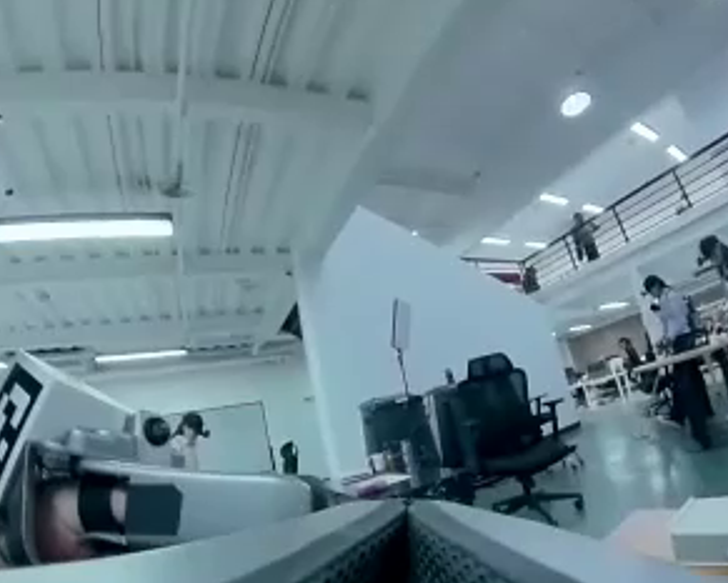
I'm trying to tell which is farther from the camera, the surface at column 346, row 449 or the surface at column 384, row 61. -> the surface at column 346, row 449
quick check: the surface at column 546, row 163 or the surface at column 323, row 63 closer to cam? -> the surface at column 323, row 63
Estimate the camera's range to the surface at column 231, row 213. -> 3.00 m
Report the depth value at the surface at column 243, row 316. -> 4.77 m
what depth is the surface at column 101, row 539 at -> 0.13 m
